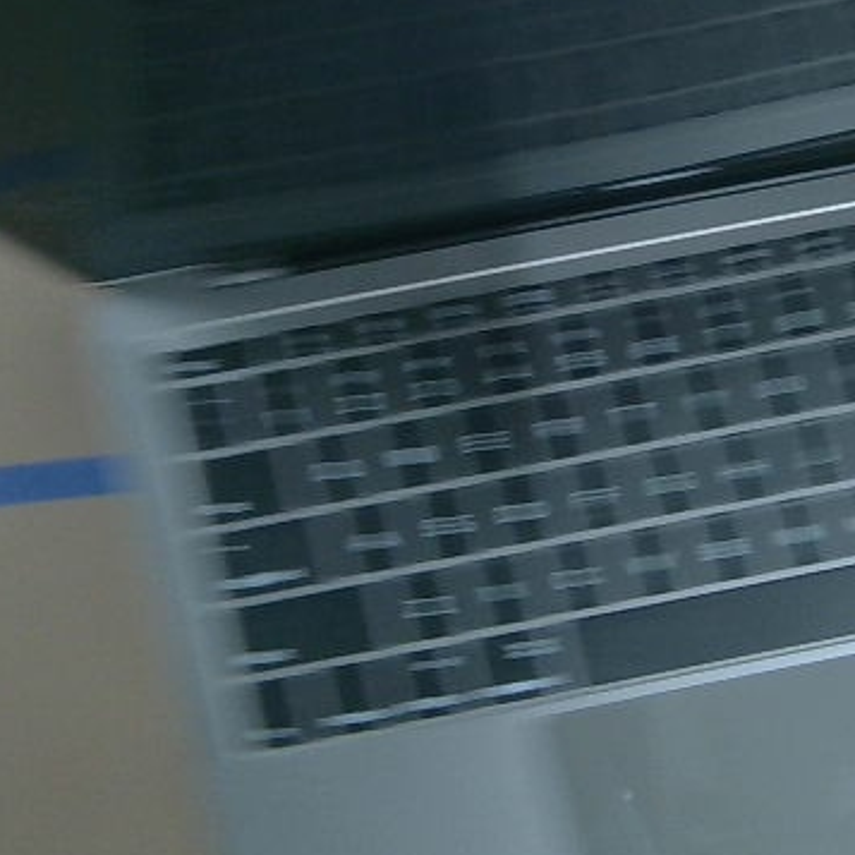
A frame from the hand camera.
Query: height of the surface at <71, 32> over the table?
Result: 12.9 cm
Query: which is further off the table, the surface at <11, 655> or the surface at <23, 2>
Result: The surface at <23, 2>
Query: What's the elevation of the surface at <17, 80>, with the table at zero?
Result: 11.7 cm
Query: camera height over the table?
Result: 28.6 cm
